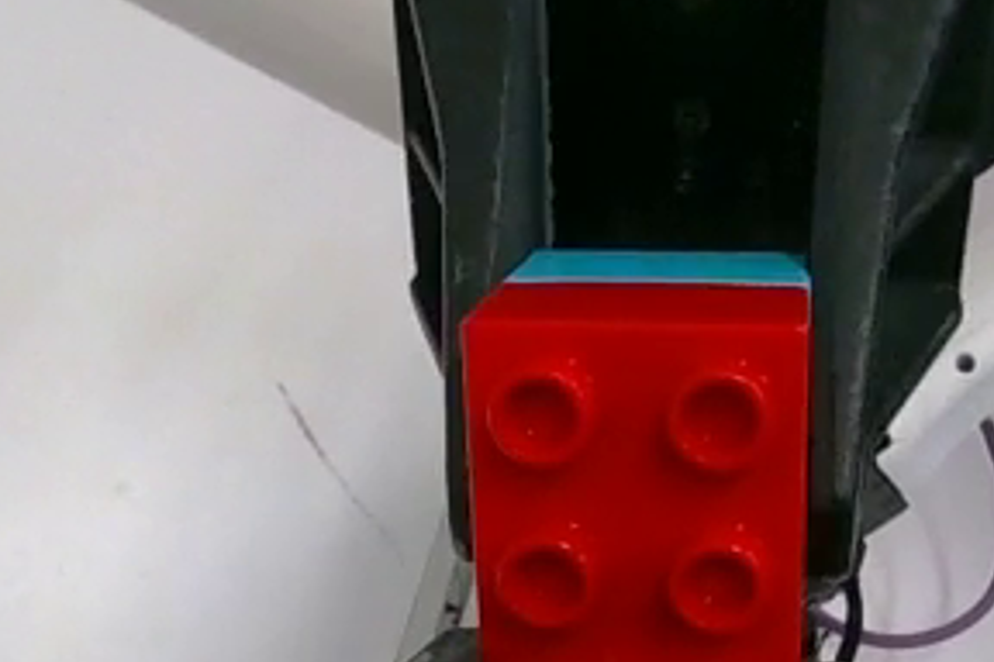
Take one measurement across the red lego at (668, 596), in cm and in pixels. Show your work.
Physical size ≈ 3.2 cm
Edges: (481, 596), (802, 596)
Size in pixels = 802 − 481 = 321 px
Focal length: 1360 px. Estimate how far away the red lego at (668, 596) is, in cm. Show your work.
Distance = focal length × physical size / size in pixels = 1360 × 3.2 / 321 = 13.6 cm
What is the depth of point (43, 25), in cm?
64.8
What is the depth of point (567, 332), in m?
0.127
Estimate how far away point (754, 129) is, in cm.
19.8
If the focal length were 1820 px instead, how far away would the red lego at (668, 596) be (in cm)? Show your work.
Distance = focal length × physical size / size in pixels = 1820 × 3.2 / 321 = 18.1 cm
